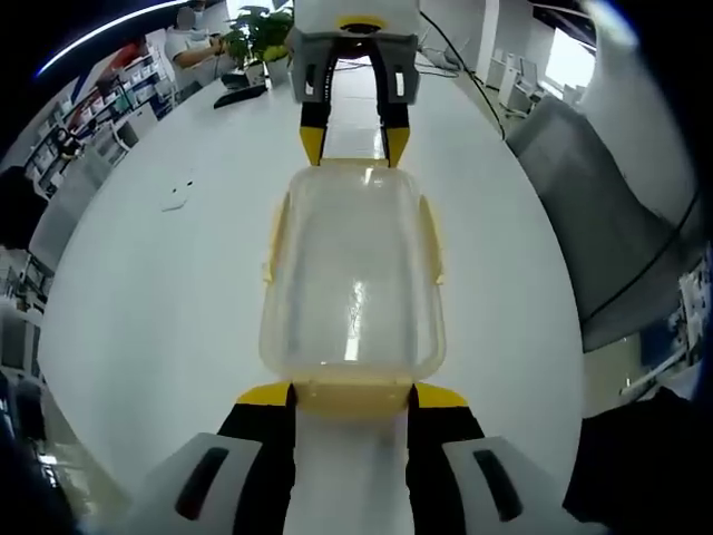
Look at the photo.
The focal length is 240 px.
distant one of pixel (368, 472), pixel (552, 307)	Pixel (552, 307)
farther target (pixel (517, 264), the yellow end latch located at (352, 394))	Pixel (517, 264)
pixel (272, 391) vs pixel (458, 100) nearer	Pixel (272, 391)
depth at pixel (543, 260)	22.8cm
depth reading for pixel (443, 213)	25.7cm
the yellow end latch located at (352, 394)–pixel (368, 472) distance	10.7cm
